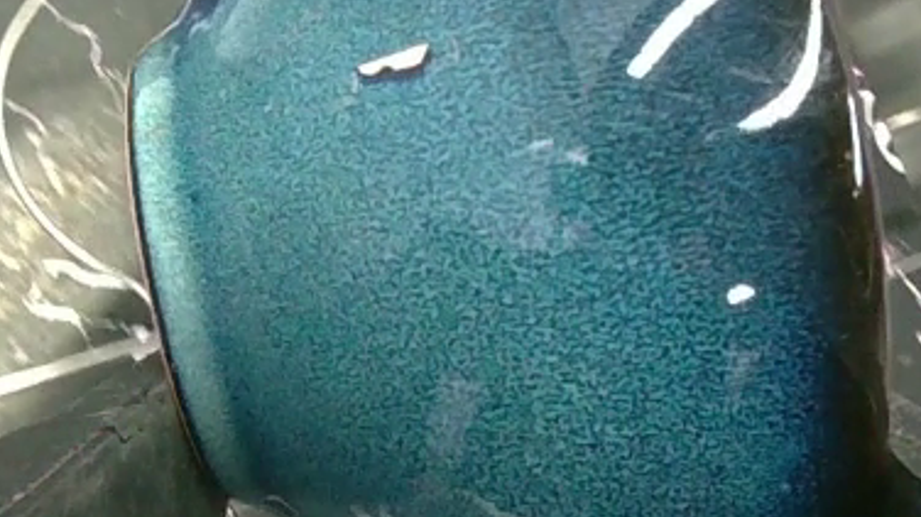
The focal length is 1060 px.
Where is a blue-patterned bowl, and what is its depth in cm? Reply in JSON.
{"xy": [503, 194], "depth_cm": 9.0}
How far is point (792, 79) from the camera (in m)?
0.09
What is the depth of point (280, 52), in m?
0.10
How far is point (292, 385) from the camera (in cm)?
9.9
